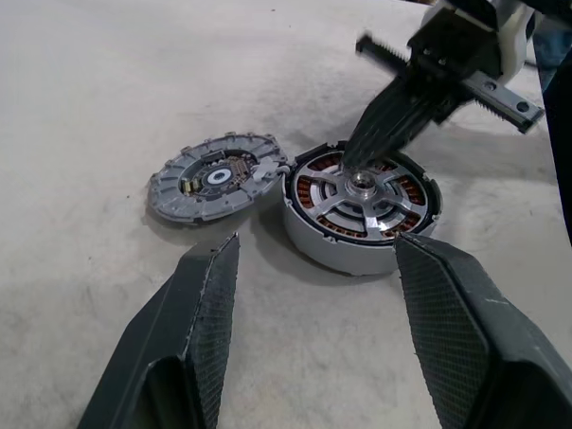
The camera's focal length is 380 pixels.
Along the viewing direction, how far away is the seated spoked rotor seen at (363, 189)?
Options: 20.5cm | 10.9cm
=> 20.5cm
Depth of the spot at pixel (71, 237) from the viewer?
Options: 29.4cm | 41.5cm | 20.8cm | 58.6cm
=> 20.8cm
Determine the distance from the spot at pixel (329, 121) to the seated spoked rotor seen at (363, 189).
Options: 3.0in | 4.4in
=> 4.4in
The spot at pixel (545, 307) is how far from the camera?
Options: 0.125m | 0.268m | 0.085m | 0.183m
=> 0.183m
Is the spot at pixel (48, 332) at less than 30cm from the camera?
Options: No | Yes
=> Yes
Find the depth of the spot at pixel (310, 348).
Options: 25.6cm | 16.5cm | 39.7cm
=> 16.5cm
